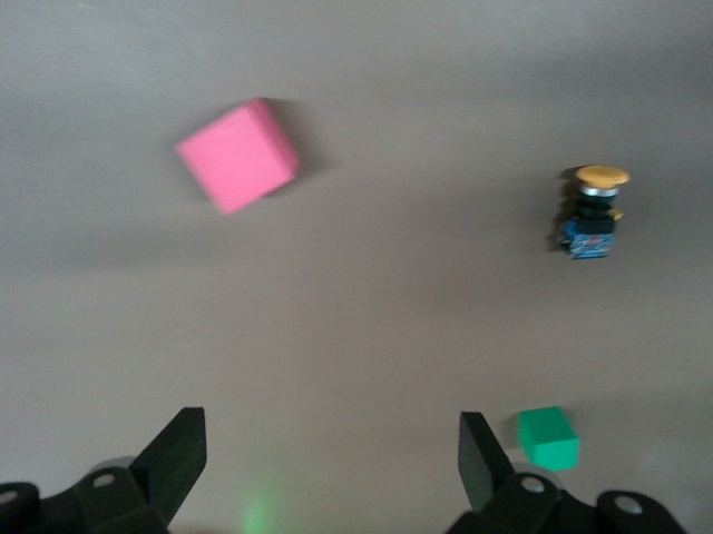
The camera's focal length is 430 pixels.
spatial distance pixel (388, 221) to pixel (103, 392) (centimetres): 36.7
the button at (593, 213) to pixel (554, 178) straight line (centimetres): 4.5
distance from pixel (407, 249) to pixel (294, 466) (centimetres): 32.5
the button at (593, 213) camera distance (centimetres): 37.8
